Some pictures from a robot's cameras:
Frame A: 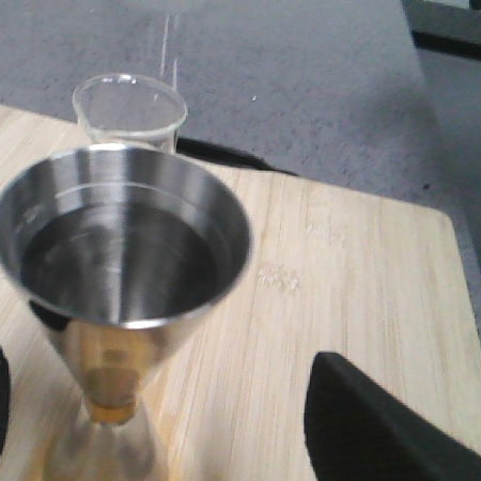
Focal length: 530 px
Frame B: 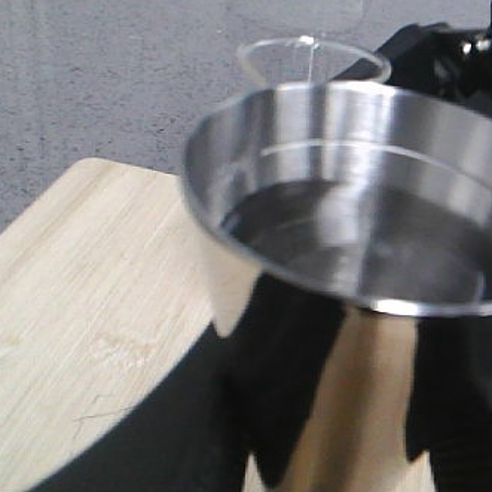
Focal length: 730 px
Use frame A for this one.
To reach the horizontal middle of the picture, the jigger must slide right.
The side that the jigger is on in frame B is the right.
